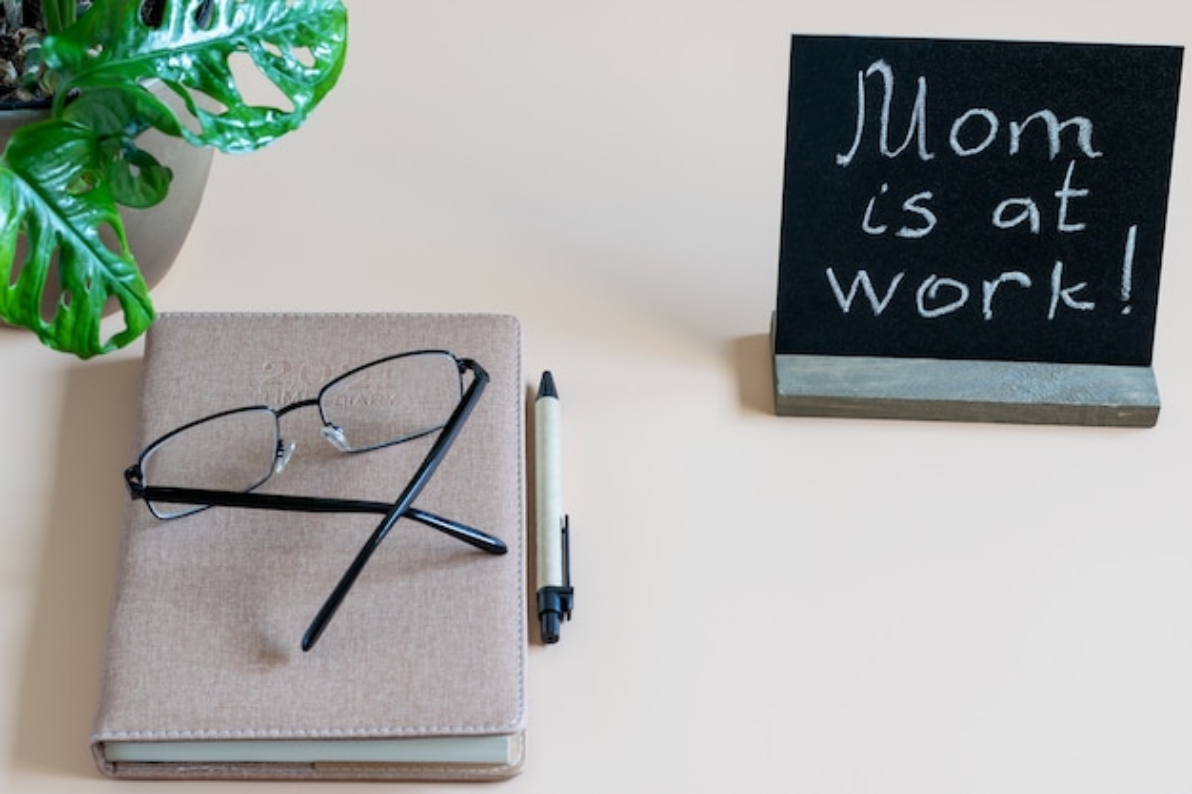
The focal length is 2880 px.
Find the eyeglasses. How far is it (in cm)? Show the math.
Position in the image: (345, 427)
Edge pixels: (132, 492), (478, 400)
Size in the image = sqrt((478 - 132)**2 + (492 - 400)**2) = 358 px
Real size ~ 13.5 cm
Depth = focal length * real size / size in the image = 2880 * 13.5 / 358 = 108.6 cm
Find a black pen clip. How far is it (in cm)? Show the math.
Position in the image: (558, 595)
Edge pixels: (549, 642), (570, 516)
Size in the image = sqrt((570 - 549)**2 + (642 - 516)**2) = 128 px
Real size ~ 4.7 cm
Depth = focal length * real size / size in the image = 2880 * 4.7 / 128 = 105.8 cm
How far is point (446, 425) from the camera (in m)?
1.073
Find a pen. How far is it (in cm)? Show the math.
Position in the image: (551, 515)
Edge pixels: (545, 372), (556, 640)
Size in the image = sqrt((556 - 545)**2 + (640 - 372)**2) = 268 px
Real size ~ 10.0 cm
Depth = focal length * real size / size in the image = 2880 * 10.0 / 268 = 107.5 cm
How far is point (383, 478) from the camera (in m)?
1.077
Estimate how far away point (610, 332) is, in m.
1.157
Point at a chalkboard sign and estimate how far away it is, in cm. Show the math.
Position in the image: (972, 227)
Edge pixels: (774, 330), (1173, 120)
Size in the image = sqrt((1173 - 774)**2 + (330 - 120)**2) = 451 px
Real size ~ 17.4 cm
Depth = focal length * real size / size in the image = 2880 * 17.4 / 451 = 111.1 cm
